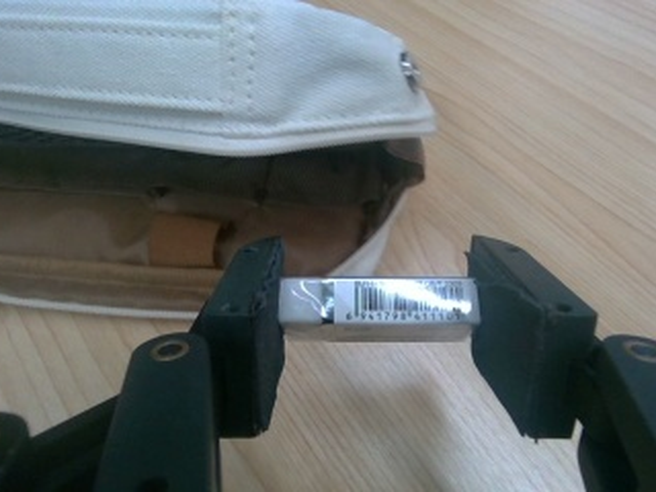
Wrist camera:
Q1. What's the 3D distance the pencil case at 160,236 to the small white eraser at 378,304?
A1. 11.0 cm

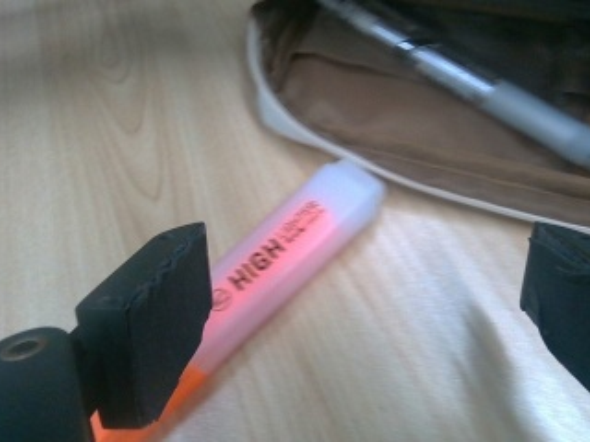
Q2. What's the 3D distance the orange highlighter at 286,258 to the pen at 483,87?
A2. 9.4 cm

